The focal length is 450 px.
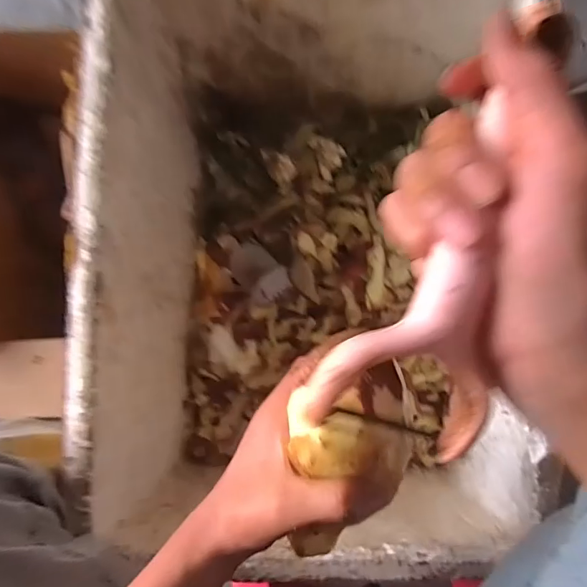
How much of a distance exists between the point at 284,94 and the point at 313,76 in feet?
0.182

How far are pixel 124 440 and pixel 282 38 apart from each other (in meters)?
0.483

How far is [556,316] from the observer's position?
149mm

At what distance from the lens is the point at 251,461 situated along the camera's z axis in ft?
0.803

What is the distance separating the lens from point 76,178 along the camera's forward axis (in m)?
0.433

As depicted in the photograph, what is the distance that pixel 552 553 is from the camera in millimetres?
279

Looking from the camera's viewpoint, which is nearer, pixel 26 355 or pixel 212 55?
pixel 26 355

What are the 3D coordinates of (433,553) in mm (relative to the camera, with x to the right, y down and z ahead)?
(127, 237, 388)

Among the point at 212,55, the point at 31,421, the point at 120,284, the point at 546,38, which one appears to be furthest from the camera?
the point at 212,55

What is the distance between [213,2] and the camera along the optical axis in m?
0.512

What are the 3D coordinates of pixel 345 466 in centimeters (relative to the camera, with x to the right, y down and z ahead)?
(2.6, 8.4, 21.3)

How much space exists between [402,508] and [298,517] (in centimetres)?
32.2

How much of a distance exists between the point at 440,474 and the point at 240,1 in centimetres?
63.6

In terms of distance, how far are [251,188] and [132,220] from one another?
26.0 centimetres

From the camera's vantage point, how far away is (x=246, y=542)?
0.747 ft

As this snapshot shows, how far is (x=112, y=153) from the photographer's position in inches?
17.59

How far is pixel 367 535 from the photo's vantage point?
16.24 inches

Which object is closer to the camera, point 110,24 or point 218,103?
point 110,24

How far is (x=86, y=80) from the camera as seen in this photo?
0.437 meters

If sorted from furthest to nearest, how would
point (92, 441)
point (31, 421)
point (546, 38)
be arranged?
point (31, 421) → point (92, 441) → point (546, 38)

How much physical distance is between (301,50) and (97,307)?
0.391 meters

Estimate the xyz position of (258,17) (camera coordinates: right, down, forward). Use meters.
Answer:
(-0.036, -0.303, 0.528)

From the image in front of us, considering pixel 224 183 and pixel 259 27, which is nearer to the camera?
pixel 259 27
